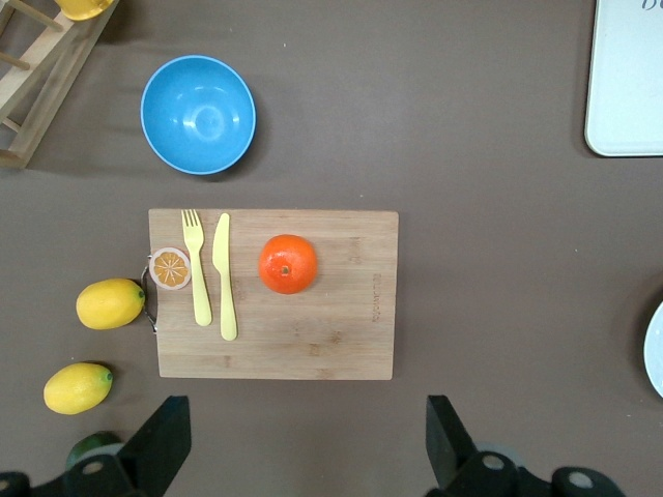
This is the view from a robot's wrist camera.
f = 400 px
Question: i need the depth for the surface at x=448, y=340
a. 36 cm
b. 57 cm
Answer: b

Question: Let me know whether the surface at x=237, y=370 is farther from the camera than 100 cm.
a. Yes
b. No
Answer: b

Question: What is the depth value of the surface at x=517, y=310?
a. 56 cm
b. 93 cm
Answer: a

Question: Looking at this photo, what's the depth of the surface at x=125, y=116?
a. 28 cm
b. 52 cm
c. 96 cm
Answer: b

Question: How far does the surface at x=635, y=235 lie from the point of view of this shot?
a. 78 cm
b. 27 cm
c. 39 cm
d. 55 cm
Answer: d

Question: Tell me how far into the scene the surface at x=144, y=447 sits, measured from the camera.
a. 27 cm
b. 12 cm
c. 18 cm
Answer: b

